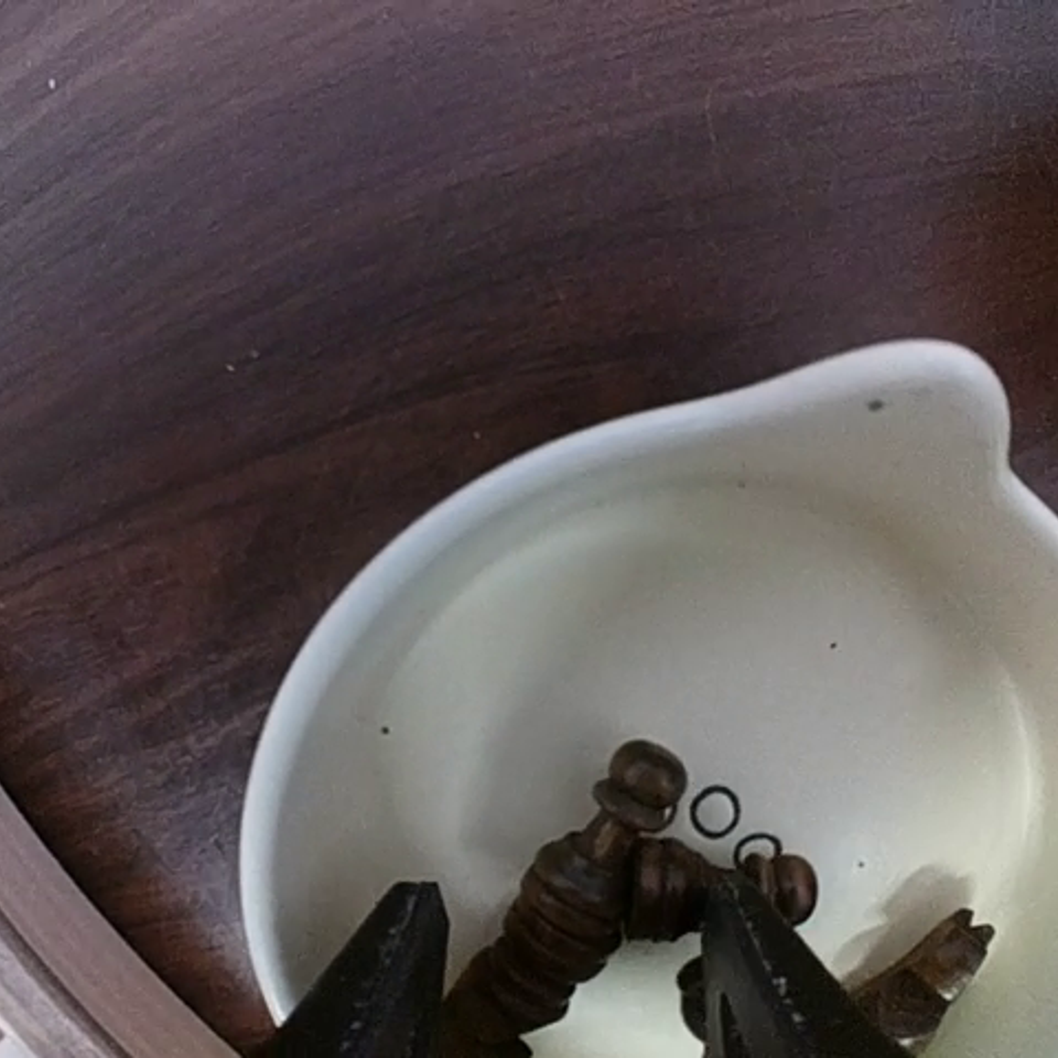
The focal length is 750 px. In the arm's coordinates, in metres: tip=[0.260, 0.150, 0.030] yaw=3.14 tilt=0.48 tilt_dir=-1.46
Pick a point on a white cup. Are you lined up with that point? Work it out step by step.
White cup: pixel (353, 640)
Where the gripper would land: (574, 923)
Gap right in the picture ≈ -0.023 m
Gap up in the picture ≈ 0.041 m
Picture right, in the arm's axes = (cos(yaw), sin(yaw)) = (cos(3.14), sin(3.14)) = (-1.000, 0.002)
Picture up, in the arm's axes = (-sin(yaw), cos(yaw)) = (-0.002, -1.000)
Move = gap right × picture right + gap up × picture up = -0.023 × (-1.000, 0.002) + 0.041 × (-0.002, -1.000) = (0.023, -0.041) m
Goal = tip + move = (0.260, 0.150) + (0.023, -0.041) = (0.283, 0.109) m
Distance to move = √(0.023² + (-0.041)²) = 0.047 m
Lined up (within 0.02 m)? 0.047 ≥ 0.02, so no
